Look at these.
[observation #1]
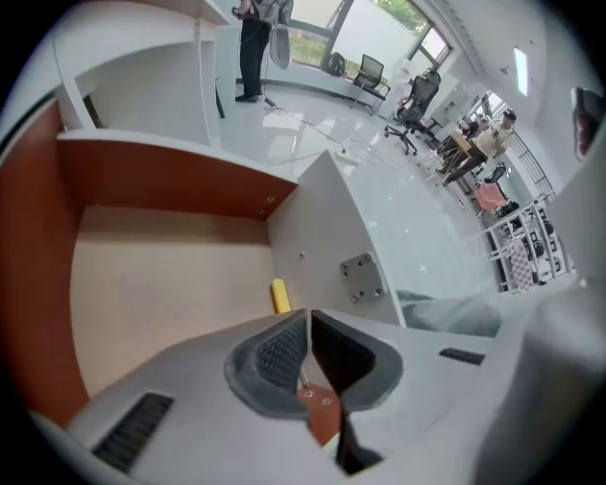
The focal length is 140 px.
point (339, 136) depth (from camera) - 48.5 inches
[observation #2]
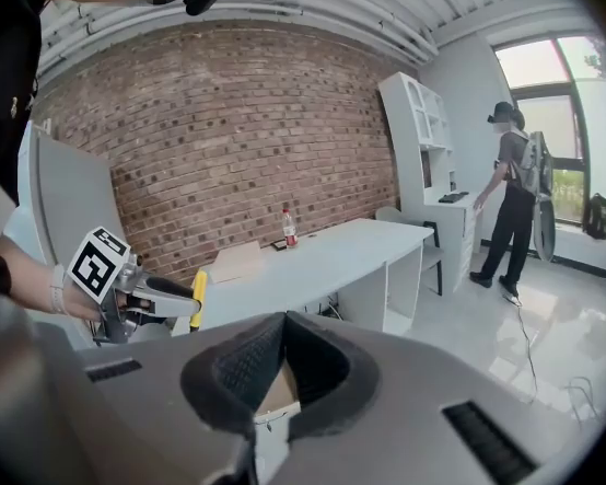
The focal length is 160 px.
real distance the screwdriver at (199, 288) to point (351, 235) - 34.0 inches
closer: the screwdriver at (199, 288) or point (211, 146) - The screwdriver at (199, 288)
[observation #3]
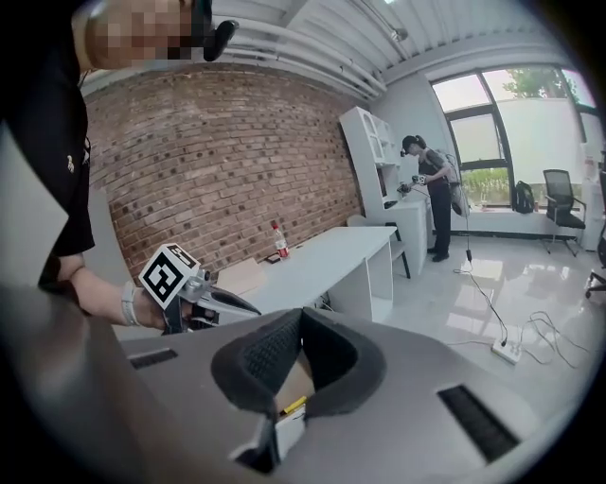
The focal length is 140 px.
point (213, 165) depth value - 30.4 inches
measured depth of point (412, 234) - 47.0 inches
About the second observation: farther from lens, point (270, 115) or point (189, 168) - Point (270, 115)
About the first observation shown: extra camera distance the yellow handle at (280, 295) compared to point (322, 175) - 1.5 inches
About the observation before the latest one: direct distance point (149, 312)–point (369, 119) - 67.5 inches
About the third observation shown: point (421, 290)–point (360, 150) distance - 60.8 inches
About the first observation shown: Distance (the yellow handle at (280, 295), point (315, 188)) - 5.9 inches
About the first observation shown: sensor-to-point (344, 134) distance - 50.6 inches
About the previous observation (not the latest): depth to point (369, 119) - 46.1 inches
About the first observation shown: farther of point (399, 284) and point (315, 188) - Point (399, 284)
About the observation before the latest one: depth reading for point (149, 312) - 6.5 inches
